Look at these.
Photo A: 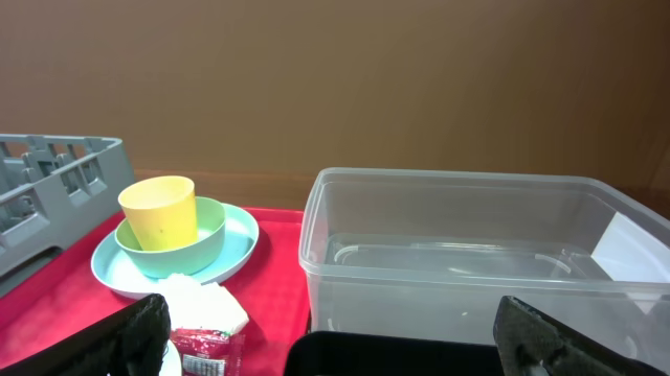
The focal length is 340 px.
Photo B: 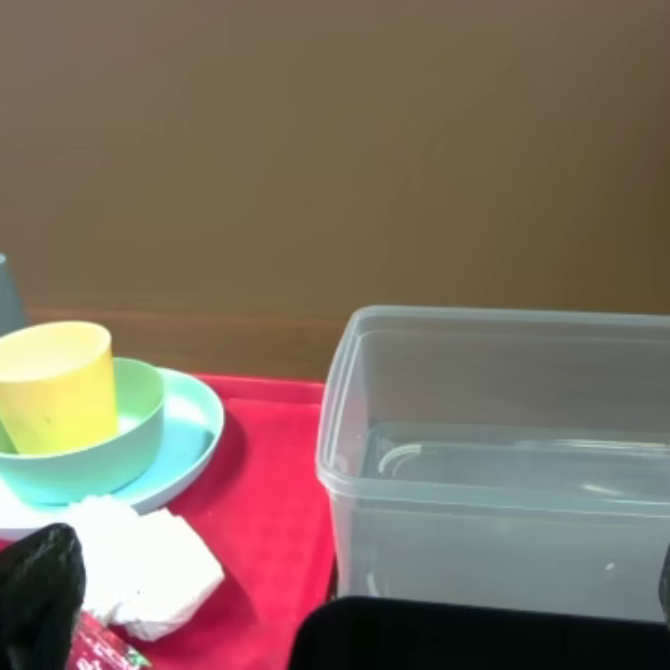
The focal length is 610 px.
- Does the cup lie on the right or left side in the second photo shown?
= left
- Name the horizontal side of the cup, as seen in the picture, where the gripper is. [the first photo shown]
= right
